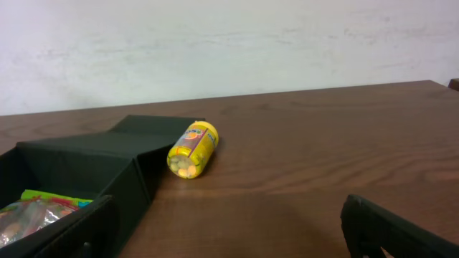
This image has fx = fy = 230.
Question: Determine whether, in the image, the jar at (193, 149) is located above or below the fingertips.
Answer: Above.

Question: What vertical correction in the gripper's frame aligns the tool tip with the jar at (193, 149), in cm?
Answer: 9.4 centimetres down.

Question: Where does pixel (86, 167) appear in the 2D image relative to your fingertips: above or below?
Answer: Above.

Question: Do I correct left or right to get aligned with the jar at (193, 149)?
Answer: Left!

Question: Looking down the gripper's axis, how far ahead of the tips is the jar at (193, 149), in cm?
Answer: Roughly 21.6 centimetres.

